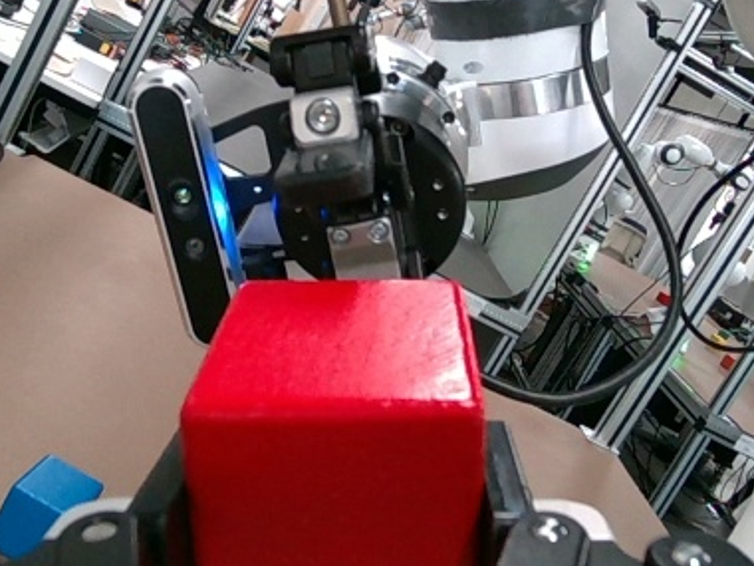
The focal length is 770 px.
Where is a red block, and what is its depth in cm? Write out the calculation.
Pixel: (334, 427)
Edges: (187, 458), (483, 458)
Apparent span = 483 - 187 = 296 px
Real span ≈ 4.9 cm
Distance from the camera = focal length · real span / apparent span = 770 · 4.9 / 296 = 12.7 cm
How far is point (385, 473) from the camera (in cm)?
12.6
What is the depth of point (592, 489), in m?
1.260
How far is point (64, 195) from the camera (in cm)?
119.4
